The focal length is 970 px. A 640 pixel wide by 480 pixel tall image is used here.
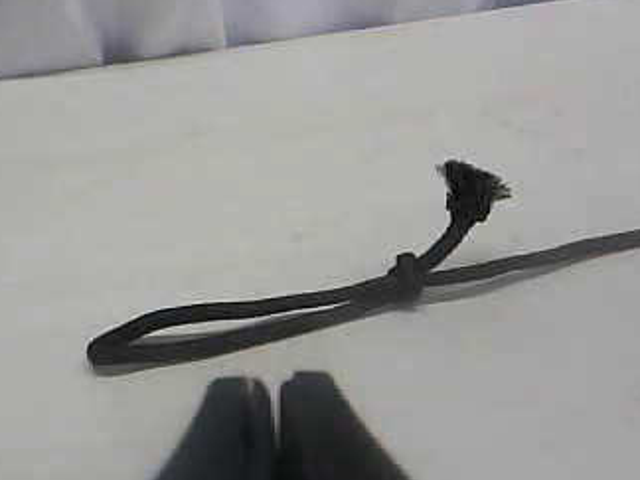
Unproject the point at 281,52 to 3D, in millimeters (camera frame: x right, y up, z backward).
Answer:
(-27, 130, -669)

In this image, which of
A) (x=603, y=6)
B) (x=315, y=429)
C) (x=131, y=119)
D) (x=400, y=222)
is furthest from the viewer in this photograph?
(x=603, y=6)

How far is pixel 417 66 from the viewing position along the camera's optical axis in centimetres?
63.8

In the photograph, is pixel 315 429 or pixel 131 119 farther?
pixel 131 119

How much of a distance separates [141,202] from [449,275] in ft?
0.57

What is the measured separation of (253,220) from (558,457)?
0.20m

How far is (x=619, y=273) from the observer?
1.457 feet

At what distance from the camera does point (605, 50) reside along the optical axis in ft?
2.09

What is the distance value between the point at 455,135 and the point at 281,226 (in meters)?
0.13

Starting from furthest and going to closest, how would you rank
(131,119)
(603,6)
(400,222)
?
(603,6), (131,119), (400,222)

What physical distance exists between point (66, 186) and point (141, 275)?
103mm

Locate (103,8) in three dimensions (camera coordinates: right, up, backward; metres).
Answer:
(-0.145, 0.155, -0.643)

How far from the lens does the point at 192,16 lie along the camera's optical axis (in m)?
0.66

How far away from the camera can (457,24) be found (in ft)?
2.26

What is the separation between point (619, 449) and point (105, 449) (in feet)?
0.62

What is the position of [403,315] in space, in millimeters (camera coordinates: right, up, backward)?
(37, -33, -427)

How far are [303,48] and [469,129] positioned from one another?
16.2 centimetres

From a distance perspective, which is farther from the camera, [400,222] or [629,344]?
[400,222]

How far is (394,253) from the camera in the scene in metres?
0.47

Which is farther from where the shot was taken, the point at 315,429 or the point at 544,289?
the point at 544,289

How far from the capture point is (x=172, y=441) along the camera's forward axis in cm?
37.0

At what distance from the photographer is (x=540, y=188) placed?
1.662ft

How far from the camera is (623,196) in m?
0.50
